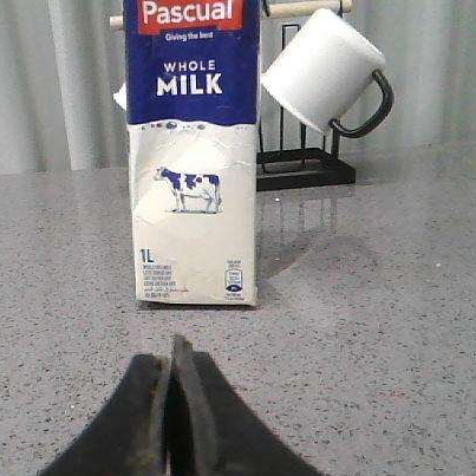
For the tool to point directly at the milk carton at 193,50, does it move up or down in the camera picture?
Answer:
Up
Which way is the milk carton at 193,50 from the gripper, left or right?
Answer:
Right
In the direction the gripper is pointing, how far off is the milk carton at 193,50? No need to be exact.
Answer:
23 centimetres
